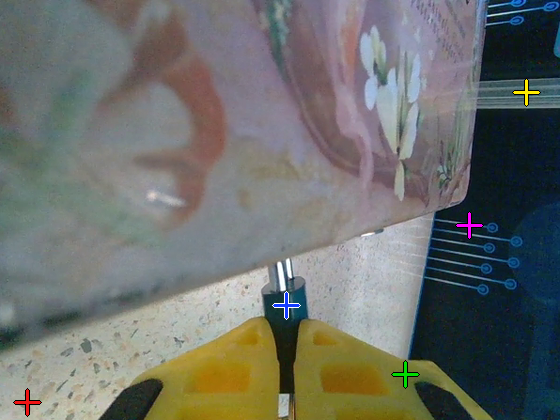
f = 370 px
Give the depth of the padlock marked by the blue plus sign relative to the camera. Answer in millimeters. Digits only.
88
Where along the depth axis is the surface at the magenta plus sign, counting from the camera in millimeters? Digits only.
658
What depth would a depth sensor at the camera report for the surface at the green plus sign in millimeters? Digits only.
64
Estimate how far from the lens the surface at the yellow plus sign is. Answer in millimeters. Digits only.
644
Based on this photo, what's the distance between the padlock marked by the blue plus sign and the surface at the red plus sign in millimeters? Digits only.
79
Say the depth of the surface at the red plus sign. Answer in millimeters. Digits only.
101
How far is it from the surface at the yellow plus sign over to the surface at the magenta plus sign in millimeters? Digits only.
259
